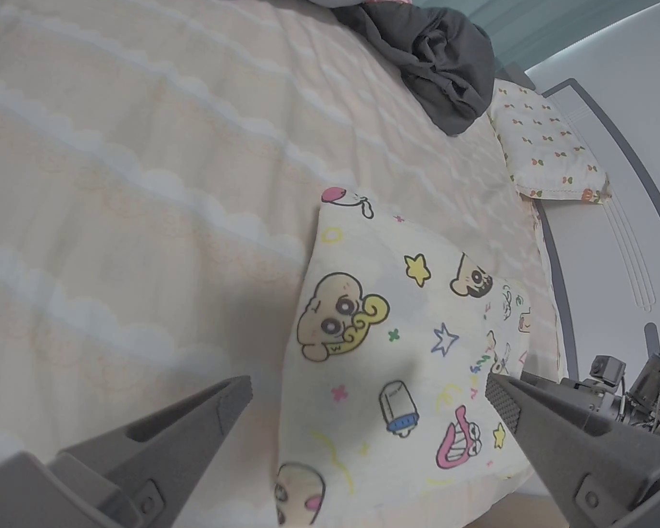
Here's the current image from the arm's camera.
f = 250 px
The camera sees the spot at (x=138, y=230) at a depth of 11cm.
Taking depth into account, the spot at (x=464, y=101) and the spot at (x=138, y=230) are 44cm apart.
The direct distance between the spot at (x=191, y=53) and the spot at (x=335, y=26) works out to 28cm.
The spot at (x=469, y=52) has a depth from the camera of 27cm.
